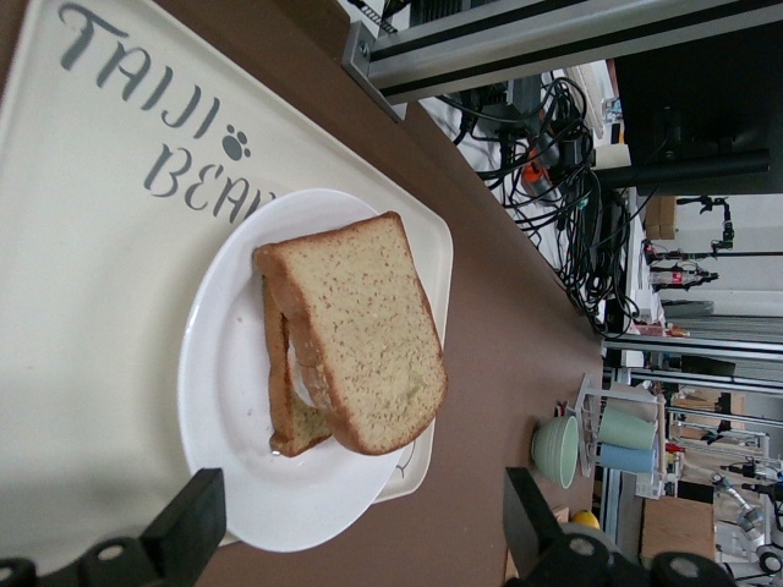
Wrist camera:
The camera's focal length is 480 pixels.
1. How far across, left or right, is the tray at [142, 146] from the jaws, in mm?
112 mm left
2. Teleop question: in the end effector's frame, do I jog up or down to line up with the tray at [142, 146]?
up
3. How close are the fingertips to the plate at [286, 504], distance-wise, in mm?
172 mm
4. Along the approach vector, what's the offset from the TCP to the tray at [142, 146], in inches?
2.9 in
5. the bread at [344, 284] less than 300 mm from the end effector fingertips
yes
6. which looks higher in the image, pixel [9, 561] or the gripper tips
the gripper tips
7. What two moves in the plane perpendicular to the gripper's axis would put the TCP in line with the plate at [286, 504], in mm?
61 mm left, 84 mm down
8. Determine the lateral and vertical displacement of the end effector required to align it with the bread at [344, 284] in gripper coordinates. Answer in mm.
21 mm left, 60 mm up
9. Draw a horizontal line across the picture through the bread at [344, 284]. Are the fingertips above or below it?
below
